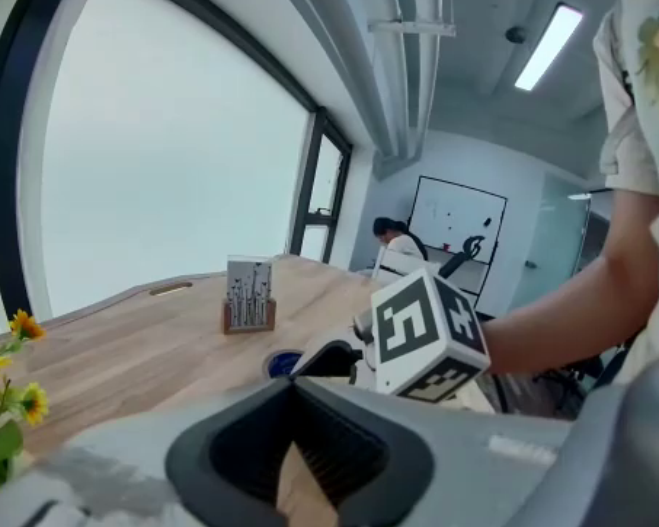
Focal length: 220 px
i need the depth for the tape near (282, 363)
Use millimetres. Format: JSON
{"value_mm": 291}
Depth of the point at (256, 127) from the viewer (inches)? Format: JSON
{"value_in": 39.3}
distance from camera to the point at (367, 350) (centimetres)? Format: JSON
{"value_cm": 19.9}
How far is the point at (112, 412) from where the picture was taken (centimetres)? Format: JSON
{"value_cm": 14.4}
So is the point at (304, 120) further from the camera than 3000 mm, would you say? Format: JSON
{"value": false}
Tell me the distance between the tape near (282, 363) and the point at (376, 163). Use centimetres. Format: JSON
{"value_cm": 243.9}
